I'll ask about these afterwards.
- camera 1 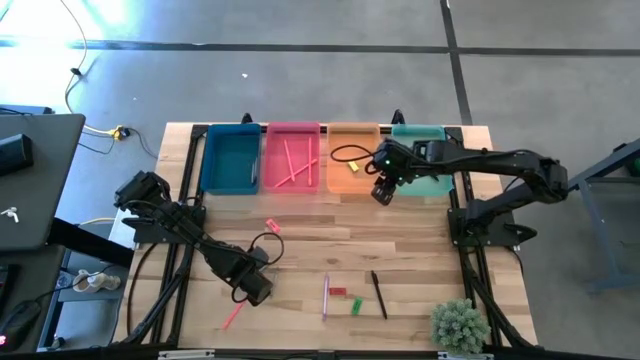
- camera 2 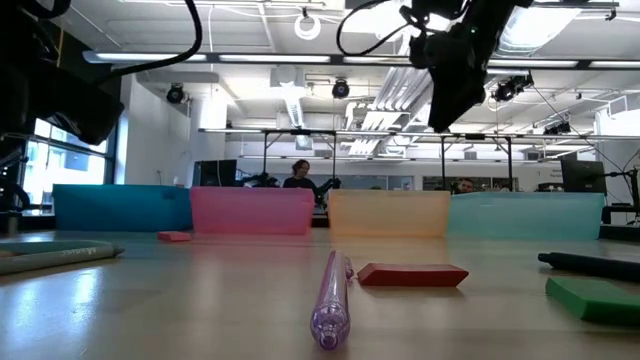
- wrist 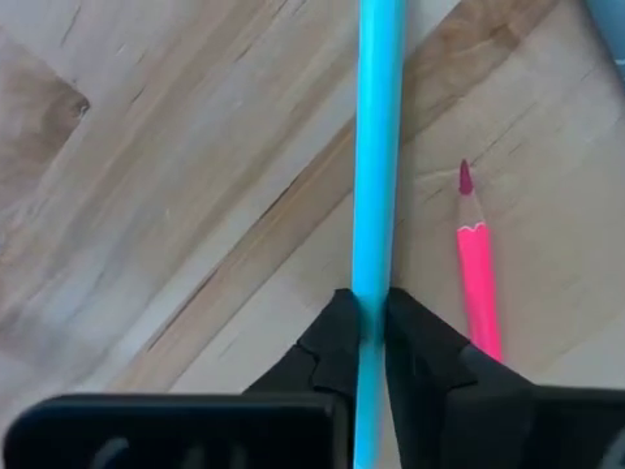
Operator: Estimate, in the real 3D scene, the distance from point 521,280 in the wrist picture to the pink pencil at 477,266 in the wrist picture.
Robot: Estimated: 1.6 cm.
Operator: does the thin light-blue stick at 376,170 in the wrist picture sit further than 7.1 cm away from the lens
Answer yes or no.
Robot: Yes.
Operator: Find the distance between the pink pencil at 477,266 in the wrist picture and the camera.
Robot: Its depth is about 10.5 cm.
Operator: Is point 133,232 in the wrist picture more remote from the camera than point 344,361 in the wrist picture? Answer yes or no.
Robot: Yes.
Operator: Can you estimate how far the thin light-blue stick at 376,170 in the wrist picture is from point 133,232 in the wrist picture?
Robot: That's roughly 6.3 cm.
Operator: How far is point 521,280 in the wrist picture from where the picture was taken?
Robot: About 11.1 cm.
